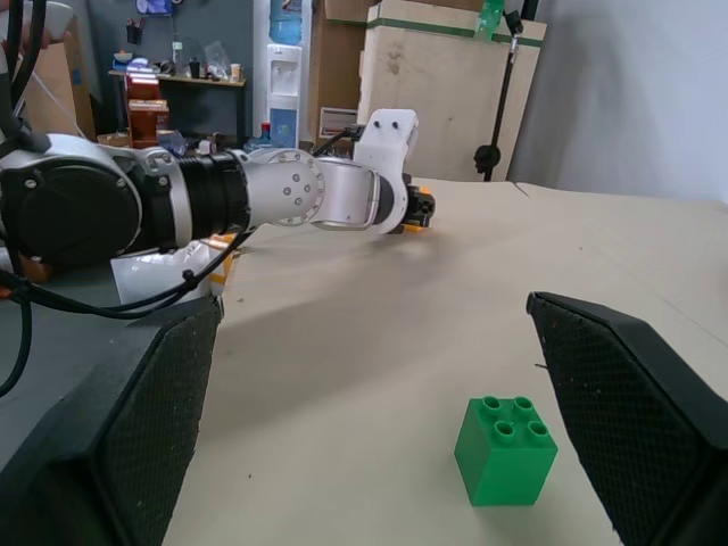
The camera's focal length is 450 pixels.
The spot at (x=382, y=519) appears at a camera distance of 8 inches.
In this image, the depth of the spot at (x=416, y=363) is roughly 11 inches.
The camera depth at the spot at (x=378, y=354) is 12 inches.
The estimated depth of the spot at (x=544, y=471) from the camera is 8 inches.
